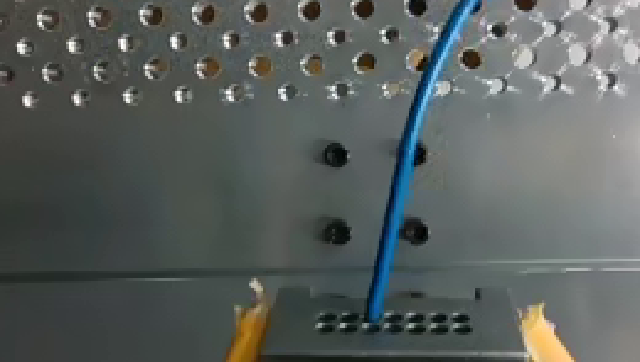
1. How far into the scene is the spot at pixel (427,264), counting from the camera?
0.286 m
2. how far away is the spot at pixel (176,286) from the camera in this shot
0.301 m
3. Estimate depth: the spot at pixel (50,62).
0.300 m
